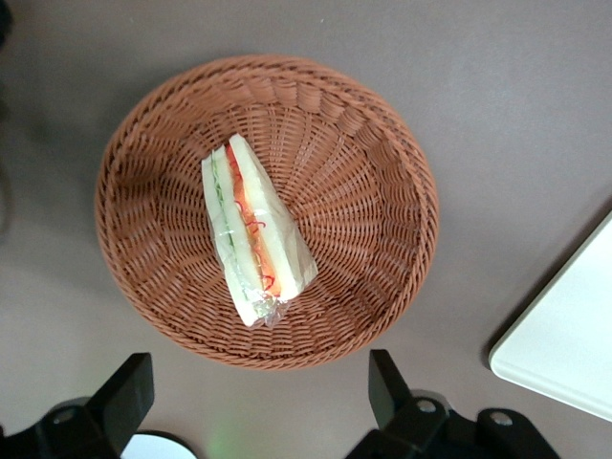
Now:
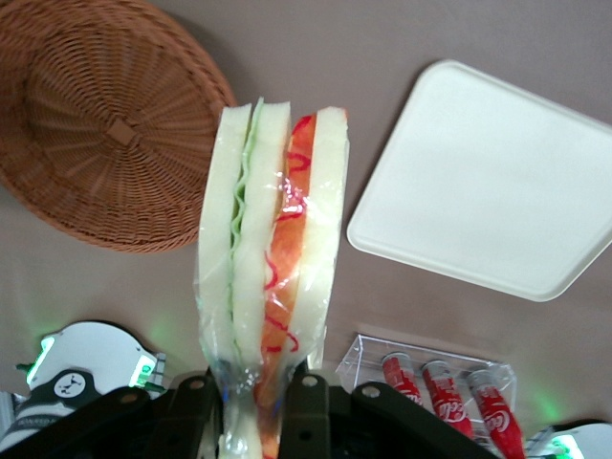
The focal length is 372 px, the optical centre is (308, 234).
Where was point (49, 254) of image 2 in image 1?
[120, 350]
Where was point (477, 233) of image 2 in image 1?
out of view
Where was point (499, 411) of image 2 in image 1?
out of view
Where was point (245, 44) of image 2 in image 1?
[439, 143]
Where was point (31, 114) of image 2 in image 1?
[164, 192]
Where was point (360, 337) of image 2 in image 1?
out of view
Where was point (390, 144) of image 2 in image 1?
[567, 266]
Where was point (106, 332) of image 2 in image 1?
[164, 450]
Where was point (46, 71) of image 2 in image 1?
[202, 147]
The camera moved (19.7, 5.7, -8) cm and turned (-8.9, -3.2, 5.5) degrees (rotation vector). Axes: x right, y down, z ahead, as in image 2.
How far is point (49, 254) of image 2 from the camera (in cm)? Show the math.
Match in image 1: (120, 350)
Lens distortion: small
Corrected for the turn = (120, 350) rotated by (8.9, 3.2, -5.5) degrees = (160, 302)
Parallax in x = 160 - 49 = 111 px
Pixels from centre = 160 - 308 = -148 px
Depth = (focal length × move right - pixels from centre × move ahead) / parallax = (372 × 19.7 - (-148) × (-8)) / 111 = (7328.4 - 1184) / 111 = 6144.4 / 111 = 55.4 cm
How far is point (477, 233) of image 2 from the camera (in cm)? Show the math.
Match in image 1: out of view, so can't triangulate
Depth by eye ≈ 53.7 cm
